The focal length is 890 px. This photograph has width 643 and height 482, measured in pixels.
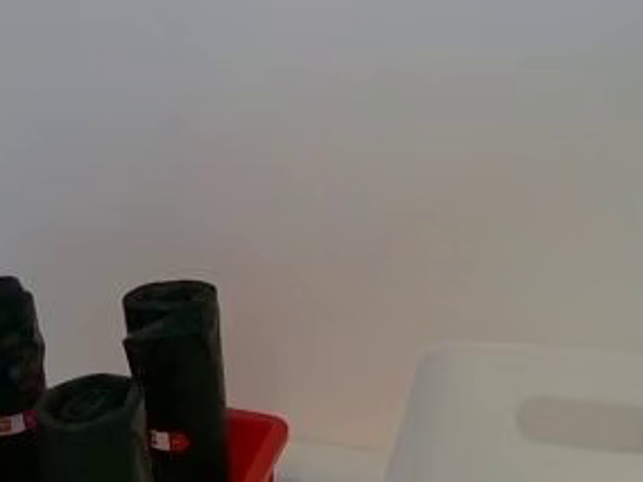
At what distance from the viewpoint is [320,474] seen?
0.58 metres

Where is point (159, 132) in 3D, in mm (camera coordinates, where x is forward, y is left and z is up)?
(574, 104, 69)

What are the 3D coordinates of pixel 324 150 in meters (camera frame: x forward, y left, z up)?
(0.553, -0.001, 0.055)

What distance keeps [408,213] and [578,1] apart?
152mm

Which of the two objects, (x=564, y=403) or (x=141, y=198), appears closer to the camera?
(x=564, y=403)

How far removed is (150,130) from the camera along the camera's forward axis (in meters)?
0.57

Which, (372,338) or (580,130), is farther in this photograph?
(372,338)

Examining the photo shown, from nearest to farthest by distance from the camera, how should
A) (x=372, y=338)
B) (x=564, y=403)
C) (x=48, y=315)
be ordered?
(x=564, y=403), (x=372, y=338), (x=48, y=315)

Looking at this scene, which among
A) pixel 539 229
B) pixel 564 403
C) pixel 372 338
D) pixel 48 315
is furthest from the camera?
pixel 48 315

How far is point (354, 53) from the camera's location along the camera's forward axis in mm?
531

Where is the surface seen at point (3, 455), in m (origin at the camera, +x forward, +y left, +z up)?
(0.461, 0.170, -0.115)

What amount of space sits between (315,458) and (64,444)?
1.002 feet

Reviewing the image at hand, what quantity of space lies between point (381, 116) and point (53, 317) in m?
0.28

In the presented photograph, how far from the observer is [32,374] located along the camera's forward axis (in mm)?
454

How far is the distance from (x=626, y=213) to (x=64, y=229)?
1.193 feet

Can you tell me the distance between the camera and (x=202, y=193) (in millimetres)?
580

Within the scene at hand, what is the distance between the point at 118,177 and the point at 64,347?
0.472ft

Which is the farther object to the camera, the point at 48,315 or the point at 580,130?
the point at 48,315

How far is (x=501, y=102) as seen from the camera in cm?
52.0

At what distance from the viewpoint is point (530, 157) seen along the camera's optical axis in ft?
1.72

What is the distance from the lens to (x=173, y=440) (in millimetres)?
444

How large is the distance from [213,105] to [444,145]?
0.14 metres

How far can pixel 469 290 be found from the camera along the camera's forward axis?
1.835 feet
